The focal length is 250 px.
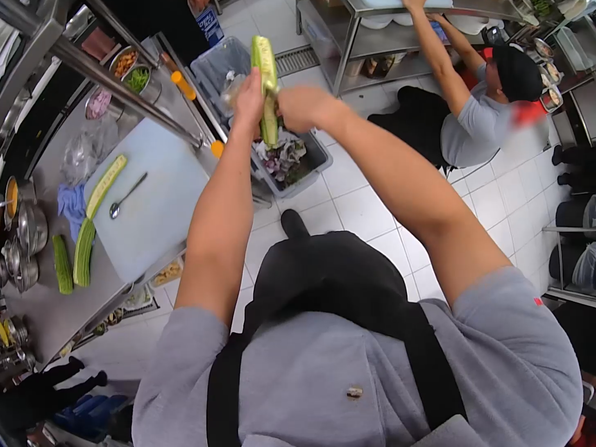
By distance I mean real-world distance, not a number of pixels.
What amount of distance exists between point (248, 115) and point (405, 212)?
0.981ft

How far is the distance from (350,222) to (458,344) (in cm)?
127.3

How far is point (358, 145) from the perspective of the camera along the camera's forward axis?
30.2cm

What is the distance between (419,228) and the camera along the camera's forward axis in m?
0.278

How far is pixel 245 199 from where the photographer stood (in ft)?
1.229

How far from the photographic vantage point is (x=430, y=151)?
1.522m

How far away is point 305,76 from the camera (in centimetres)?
138.0

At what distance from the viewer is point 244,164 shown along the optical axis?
39.4 cm

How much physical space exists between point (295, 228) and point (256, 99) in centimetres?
101.3

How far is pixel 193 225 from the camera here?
0.334m

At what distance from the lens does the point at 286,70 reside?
1453 mm

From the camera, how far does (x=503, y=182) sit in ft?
4.624

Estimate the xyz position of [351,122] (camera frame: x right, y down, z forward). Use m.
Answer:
(0.069, -0.130, 0.302)

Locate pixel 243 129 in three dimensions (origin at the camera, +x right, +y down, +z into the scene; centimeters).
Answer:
(-9.4, -15.9, 40.0)

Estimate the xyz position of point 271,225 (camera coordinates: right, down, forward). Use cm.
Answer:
(-14.8, 0.9, 139.0)
